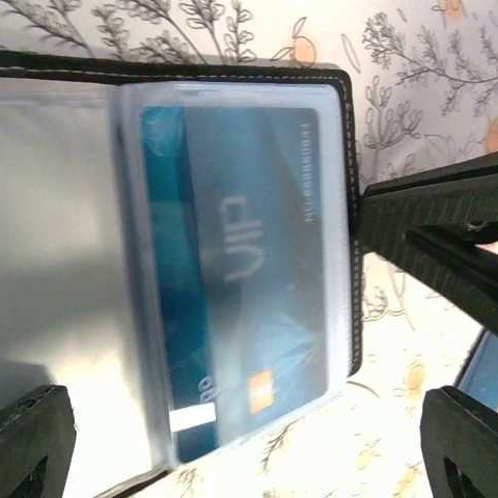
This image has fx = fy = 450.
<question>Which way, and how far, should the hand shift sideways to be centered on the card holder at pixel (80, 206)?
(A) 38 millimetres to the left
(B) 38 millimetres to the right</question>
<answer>(A) 38 millimetres to the left</answer>
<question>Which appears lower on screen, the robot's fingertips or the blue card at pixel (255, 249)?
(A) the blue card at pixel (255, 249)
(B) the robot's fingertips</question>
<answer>(B) the robot's fingertips</answer>
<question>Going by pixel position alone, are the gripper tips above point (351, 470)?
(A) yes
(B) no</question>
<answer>(A) yes</answer>
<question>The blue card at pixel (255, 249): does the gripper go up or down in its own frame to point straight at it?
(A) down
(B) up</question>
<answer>(B) up</answer>
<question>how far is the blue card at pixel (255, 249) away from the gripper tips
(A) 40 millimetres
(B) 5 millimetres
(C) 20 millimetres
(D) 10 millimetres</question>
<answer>(A) 40 millimetres</answer>
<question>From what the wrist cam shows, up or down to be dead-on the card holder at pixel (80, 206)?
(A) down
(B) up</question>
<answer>(B) up</answer>
